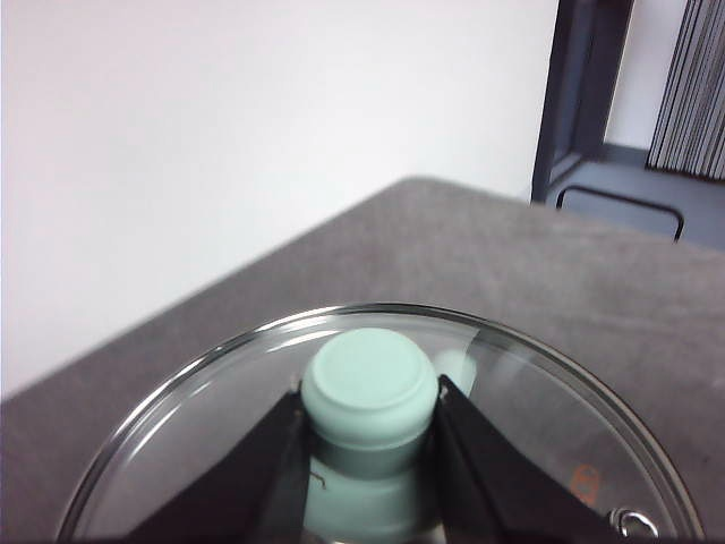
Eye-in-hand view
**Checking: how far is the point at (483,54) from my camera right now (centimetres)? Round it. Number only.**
100

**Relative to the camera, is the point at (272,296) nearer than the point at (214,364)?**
no

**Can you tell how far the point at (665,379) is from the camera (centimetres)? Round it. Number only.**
49

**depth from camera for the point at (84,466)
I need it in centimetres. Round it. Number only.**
41

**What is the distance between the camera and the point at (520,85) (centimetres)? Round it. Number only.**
118

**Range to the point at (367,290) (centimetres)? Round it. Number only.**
62

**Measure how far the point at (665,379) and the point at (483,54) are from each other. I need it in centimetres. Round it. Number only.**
73

